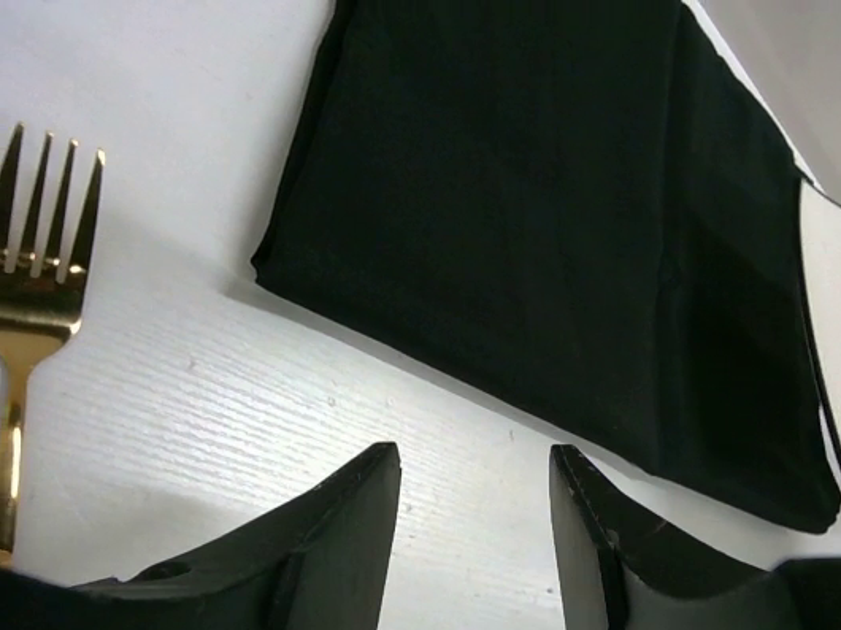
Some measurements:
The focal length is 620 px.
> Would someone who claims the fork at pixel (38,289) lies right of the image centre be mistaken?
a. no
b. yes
b.
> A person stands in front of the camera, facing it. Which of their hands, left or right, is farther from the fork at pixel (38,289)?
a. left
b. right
a.
